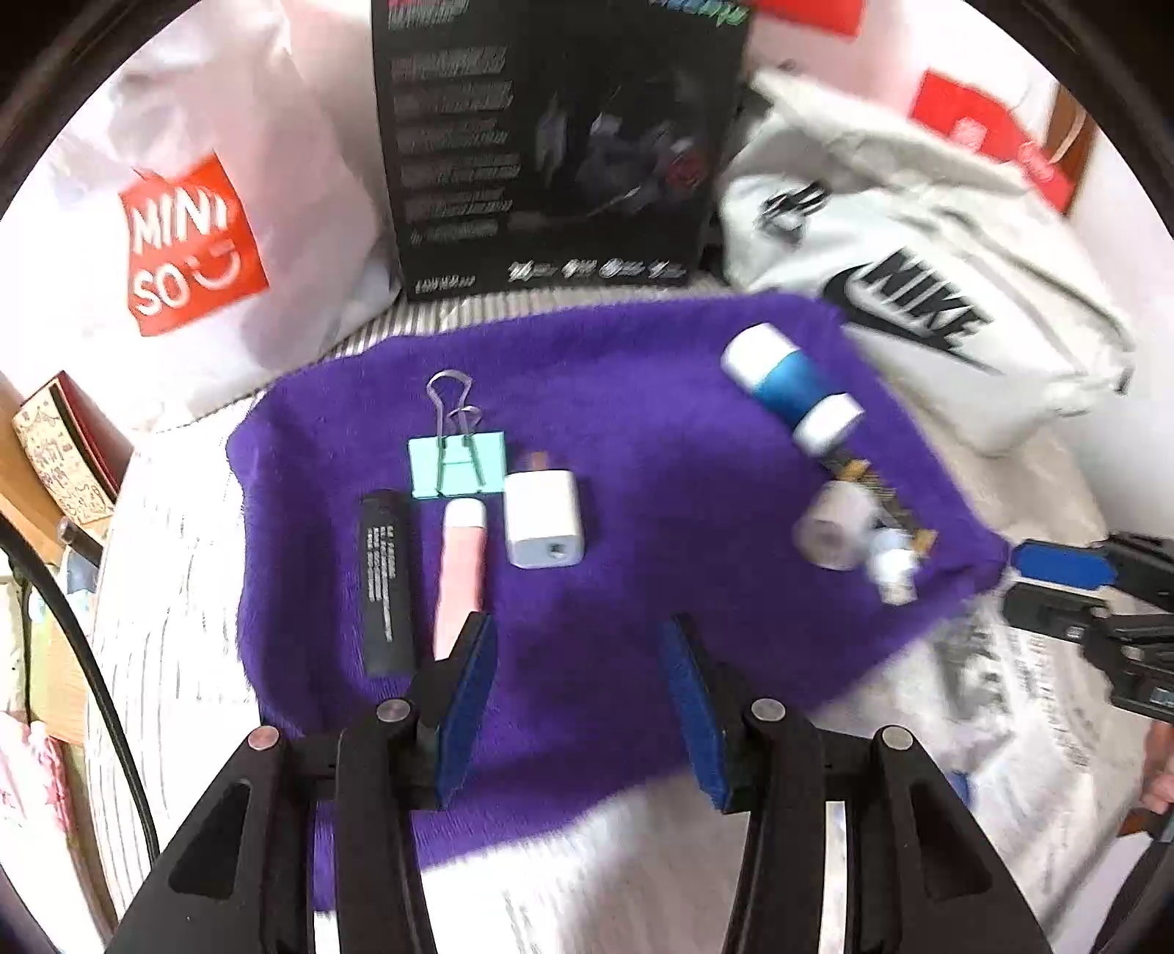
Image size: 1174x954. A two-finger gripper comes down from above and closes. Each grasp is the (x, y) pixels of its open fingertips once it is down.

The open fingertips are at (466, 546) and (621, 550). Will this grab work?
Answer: Yes

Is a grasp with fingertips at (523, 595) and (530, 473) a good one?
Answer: Yes

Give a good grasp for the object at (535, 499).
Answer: [[482, 534], [602, 524]]

